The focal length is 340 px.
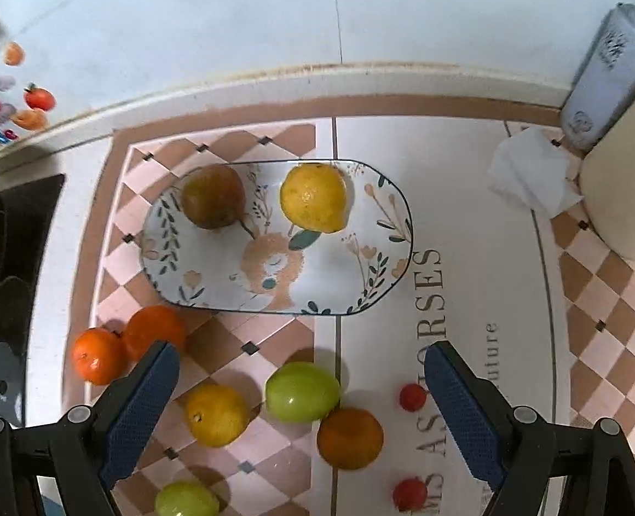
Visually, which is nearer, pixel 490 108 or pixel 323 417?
pixel 323 417

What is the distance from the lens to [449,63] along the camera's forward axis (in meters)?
0.352

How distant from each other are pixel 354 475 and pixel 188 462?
166mm

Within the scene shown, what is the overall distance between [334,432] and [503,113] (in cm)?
42.8

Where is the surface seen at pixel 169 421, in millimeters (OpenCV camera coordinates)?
(-151, 171, 298)

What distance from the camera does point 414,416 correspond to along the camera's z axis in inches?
11.06

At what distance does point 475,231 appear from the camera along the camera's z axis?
1.086 feet

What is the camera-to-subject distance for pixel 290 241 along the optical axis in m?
0.340

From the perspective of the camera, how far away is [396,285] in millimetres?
323

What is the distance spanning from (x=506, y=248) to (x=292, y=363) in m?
0.247

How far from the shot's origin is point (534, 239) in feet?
1.050

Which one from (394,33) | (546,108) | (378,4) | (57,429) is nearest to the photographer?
(57,429)

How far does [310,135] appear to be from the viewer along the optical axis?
1.276 ft

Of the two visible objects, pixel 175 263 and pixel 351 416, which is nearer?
pixel 351 416

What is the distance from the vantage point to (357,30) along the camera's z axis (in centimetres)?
31.4

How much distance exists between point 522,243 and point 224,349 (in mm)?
334

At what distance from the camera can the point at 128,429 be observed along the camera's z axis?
7.0 cm

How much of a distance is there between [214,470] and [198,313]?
16.6 cm

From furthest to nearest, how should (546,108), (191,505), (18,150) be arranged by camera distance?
(18,150) → (546,108) → (191,505)

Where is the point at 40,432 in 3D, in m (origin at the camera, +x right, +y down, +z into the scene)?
(-0.069, 0.045, 0.055)

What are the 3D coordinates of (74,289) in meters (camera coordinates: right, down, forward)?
(-0.315, 0.043, 0.358)

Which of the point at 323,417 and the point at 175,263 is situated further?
the point at 175,263

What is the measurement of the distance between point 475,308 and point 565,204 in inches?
6.93
